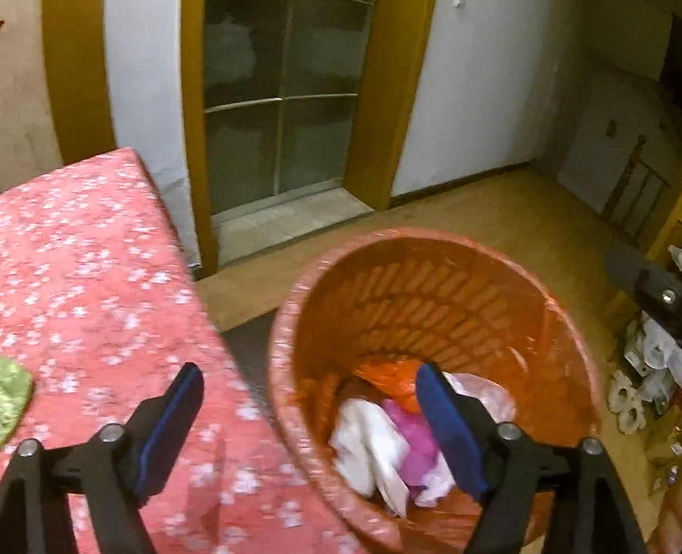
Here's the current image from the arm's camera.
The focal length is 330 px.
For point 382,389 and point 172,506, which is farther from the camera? I'd go with point 382,389.
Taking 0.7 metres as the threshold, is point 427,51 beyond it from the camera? Yes.
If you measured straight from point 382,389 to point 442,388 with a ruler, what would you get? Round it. I'd say 0.26 metres.
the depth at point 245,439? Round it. About 0.14 metres.
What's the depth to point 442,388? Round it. About 0.10 metres from the camera.
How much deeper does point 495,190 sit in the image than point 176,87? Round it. by 2.01 metres
